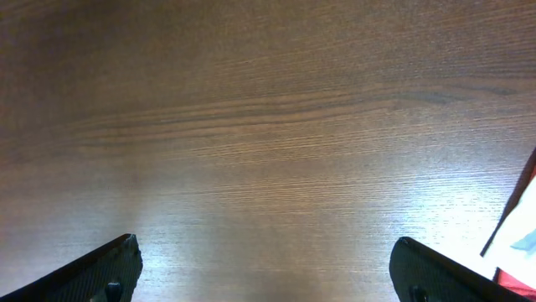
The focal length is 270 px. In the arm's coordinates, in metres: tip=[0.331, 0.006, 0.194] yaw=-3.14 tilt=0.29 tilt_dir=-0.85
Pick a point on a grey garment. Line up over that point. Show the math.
Grey garment: pixel (520, 244)
Spot straight below the gripper: (303, 143)
Gap right in the picture ≈ 0.214 m
Gap up in the picture ≈ -0.090 m
Picture right, in the arm's axes = (cos(yaw), sin(yaw)) = (cos(-3.14), sin(-3.14)) = (-1.000, -0.002)
Picture up, in the arm's axes = (-sin(yaw), cos(yaw)) = (0.002, -1.000)
Move = gap right × picture right + gap up × picture up = 0.214 × (-1.000, -0.002) + (-0.090) × (0.002, -1.000) = (-0.214, 0.090) m
New position = tip + move = (0.331, 0.006) + (-0.214, 0.090) = (0.117, 0.096) m
Length of the move = √((-0.214)² + 0.090²) = 0.232 m
Lined up to begin with (within 0.02 m)? 0.232 ≥ 0.02, so no
